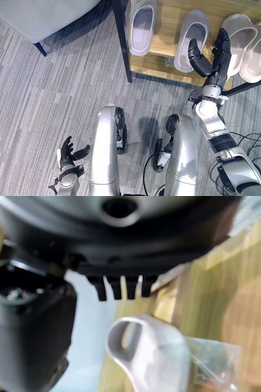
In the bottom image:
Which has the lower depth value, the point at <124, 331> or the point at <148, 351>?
Pretty sure it's the point at <148, 351>.
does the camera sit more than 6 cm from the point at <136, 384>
yes
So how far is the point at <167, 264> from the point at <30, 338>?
7.8 cm or so.
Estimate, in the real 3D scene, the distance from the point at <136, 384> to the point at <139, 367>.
I get 1.8 cm.
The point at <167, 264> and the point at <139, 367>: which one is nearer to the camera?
I'd say the point at <167, 264>.
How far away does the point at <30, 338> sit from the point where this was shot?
Estimated at 6.1 cm.
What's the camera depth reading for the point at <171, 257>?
Roughly 5.6 cm from the viewpoint.
